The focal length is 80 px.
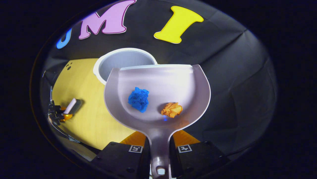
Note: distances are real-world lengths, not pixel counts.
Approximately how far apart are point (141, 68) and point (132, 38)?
31.8 cm

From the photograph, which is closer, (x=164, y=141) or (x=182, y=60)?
(x=164, y=141)

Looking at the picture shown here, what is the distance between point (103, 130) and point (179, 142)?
420mm

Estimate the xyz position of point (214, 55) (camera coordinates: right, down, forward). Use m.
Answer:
(0.359, -0.259, 0.360)

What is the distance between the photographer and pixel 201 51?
1.204ft

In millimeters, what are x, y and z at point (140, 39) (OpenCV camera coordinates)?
(-100, -313, 324)

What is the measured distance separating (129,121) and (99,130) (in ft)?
1.179

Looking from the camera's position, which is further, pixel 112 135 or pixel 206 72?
pixel 206 72

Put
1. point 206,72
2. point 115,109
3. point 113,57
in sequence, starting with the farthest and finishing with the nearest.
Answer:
point 206,72
point 113,57
point 115,109

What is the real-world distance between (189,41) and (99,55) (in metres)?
0.604

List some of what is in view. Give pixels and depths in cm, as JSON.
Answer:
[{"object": "dustpan", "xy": [173, 82], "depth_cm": 17.5}]

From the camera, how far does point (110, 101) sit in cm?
13.3

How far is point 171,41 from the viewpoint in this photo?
1.069ft

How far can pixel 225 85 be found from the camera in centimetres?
40.3

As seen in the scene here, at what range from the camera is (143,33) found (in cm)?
28.6

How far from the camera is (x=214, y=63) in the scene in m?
0.397

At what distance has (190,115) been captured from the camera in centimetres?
13.5

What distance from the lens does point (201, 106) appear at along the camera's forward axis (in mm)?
132
